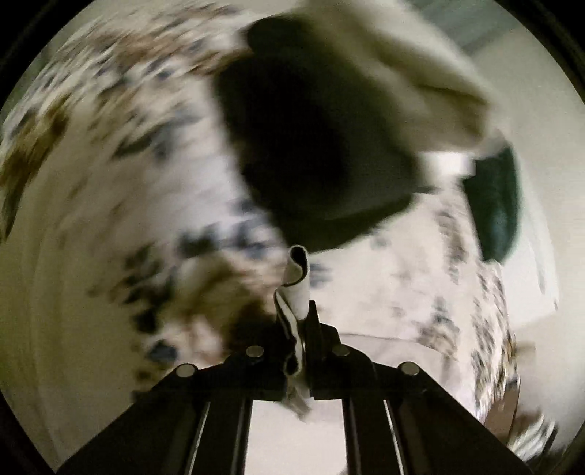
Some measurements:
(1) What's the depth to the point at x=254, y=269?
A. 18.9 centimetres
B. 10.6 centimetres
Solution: A.
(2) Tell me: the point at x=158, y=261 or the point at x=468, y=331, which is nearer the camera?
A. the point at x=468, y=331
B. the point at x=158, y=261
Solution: B.
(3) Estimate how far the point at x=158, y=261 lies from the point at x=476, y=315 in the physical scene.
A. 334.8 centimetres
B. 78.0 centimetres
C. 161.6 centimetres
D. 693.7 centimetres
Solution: B.
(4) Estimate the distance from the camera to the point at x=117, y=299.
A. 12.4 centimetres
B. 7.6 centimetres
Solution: A.
